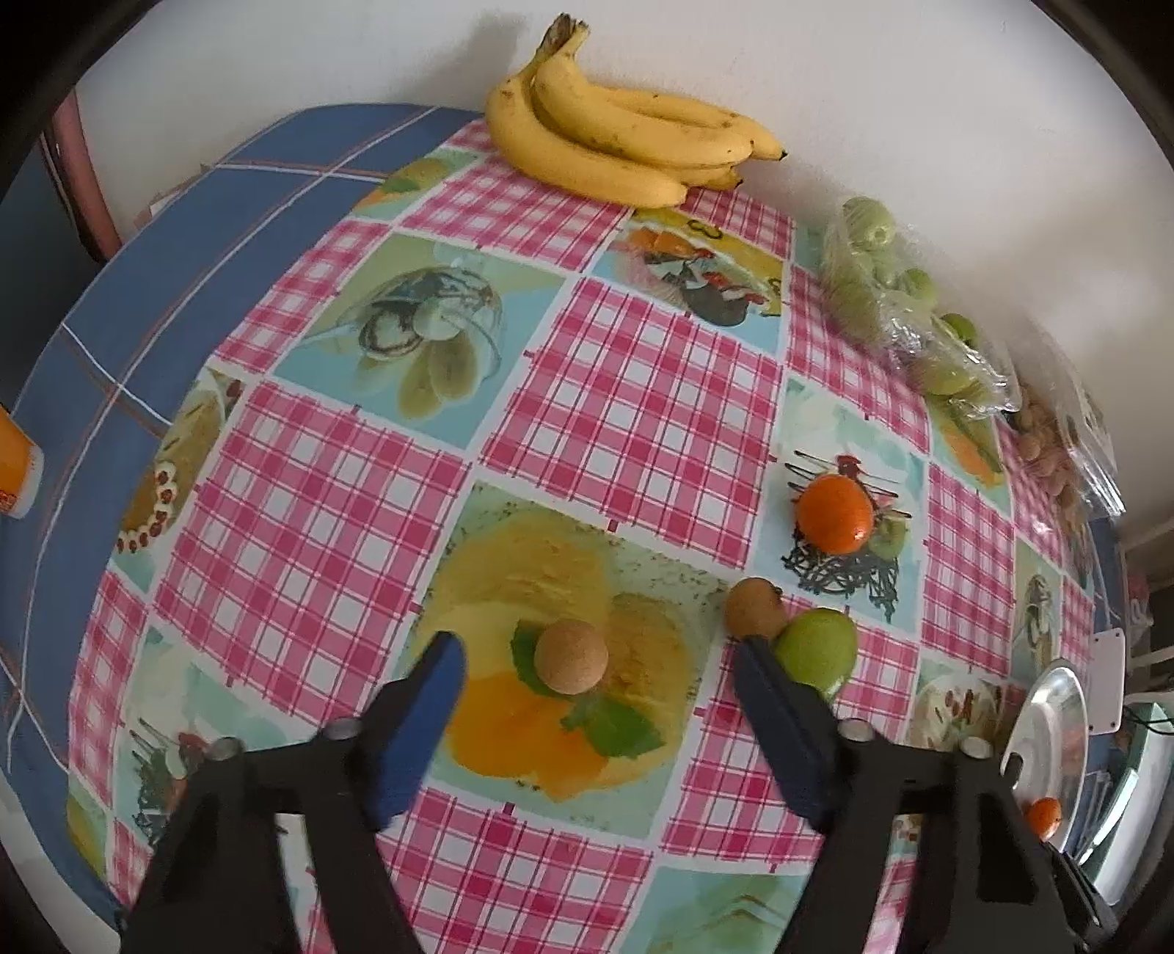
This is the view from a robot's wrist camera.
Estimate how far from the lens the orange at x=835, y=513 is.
Its depth is about 17.6 cm.
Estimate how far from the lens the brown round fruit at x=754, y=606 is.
Its depth is about 16.2 cm.
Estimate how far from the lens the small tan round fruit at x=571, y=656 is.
Its depth is about 14.4 cm.
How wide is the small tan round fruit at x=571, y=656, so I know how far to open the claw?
Close to 2.4 cm.
